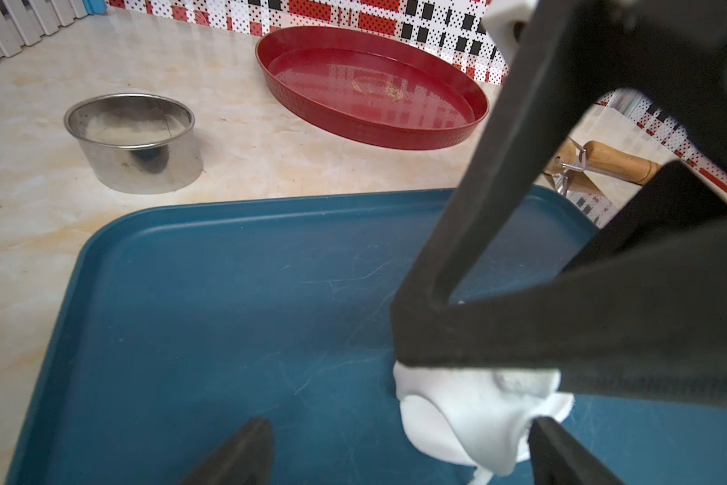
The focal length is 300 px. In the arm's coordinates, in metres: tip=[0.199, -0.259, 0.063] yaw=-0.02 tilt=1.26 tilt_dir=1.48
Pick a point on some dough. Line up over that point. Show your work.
Dough: pixel (470, 417)
Going straight down, the gripper lands at: (397, 435)
Gap right in the picture ~ 0.023 m
Gap up in the picture ~ 0.004 m
Picture right, in the arm's axes = (cos(yaw), sin(yaw)) = (cos(-0.02), sin(-0.02)) = (1.000, -0.020)
Picture up, in the arm's axes = (-sin(yaw), cos(yaw)) = (0.020, 1.000)
Move = gap right * picture right + gap up * picture up = 0.023 * (1.000, -0.020) + 0.004 * (0.020, 1.000) = (0.023, 0.004) m
Target = tip + move = (0.199, -0.259) + (0.023, 0.004) = (0.222, -0.255) m
Distance to move = sqrt(0.023**2 + 0.004**2) = 0.023 m
Already lined up (within 0.02 m)? 0.023 >= 0.02, so no
